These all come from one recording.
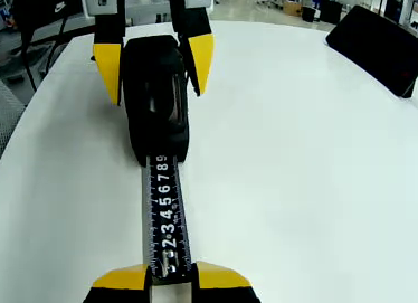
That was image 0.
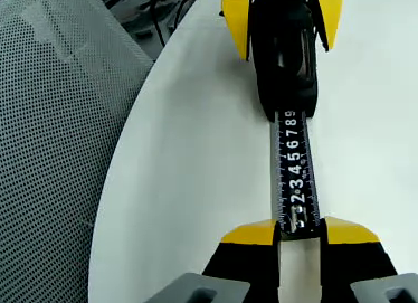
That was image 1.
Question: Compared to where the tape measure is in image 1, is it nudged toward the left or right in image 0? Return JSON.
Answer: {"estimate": "left"}

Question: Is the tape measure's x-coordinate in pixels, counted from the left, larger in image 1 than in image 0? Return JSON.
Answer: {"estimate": "yes"}

